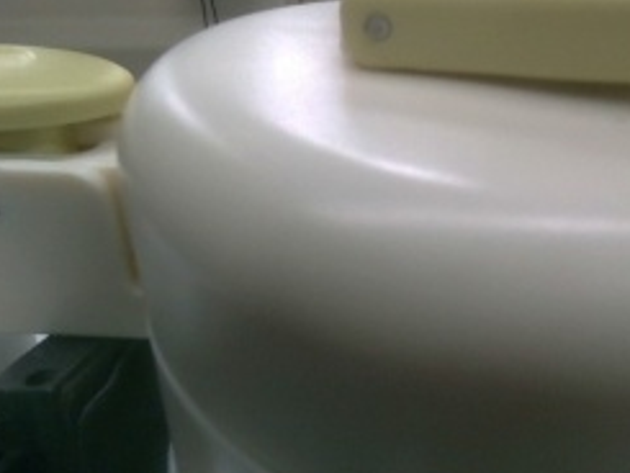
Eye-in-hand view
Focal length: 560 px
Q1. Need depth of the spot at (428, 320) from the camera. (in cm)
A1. From the look of it, the spot at (428, 320) is 4.2 cm from the camera.

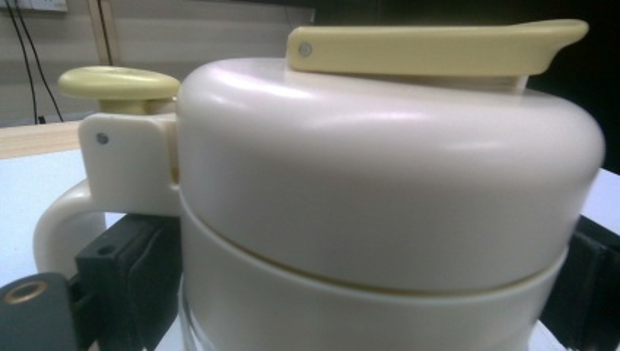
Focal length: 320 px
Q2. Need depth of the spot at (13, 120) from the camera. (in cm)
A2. From the look of it, the spot at (13, 120) is 103.2 cm from the camera.

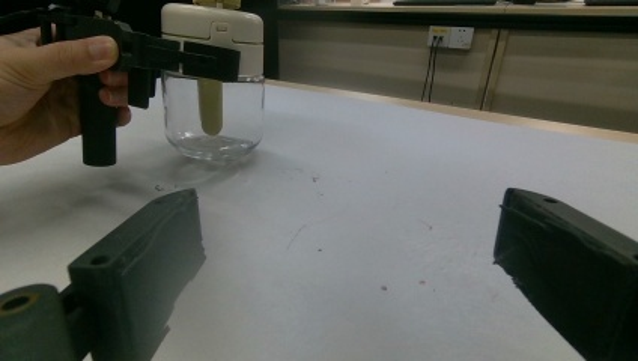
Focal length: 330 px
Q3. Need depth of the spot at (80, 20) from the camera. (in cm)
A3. From the look of it, the spot at (80, 20) is 20.1 cm from the camera.

